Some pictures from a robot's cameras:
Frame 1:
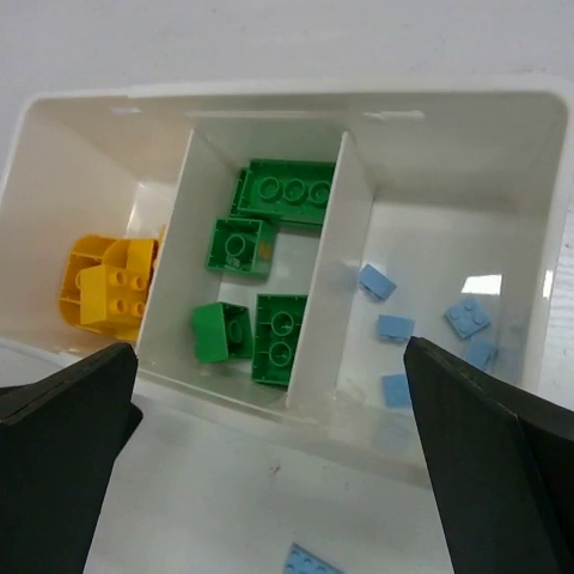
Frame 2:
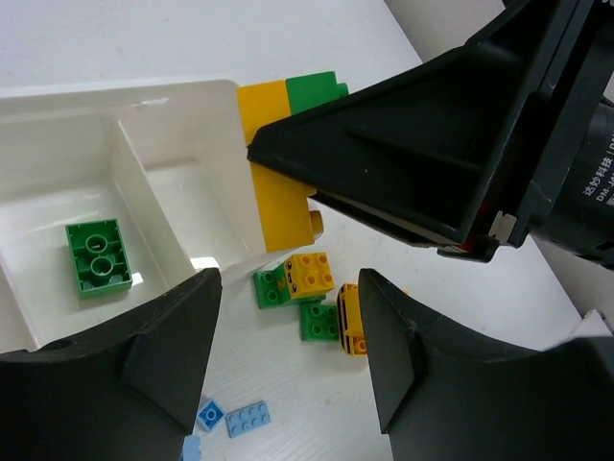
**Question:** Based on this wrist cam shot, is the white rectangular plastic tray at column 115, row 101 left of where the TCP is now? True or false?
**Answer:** true

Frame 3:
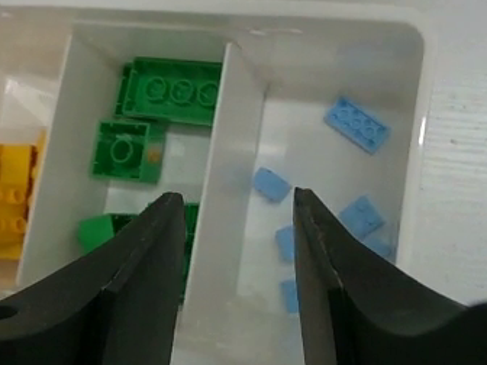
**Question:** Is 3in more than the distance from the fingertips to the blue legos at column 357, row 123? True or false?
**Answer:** false

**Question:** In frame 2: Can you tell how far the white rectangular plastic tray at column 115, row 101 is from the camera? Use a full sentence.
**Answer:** The distance between the lens and the white rectangular plastic tray at column 115, row 101 is 9.2in.

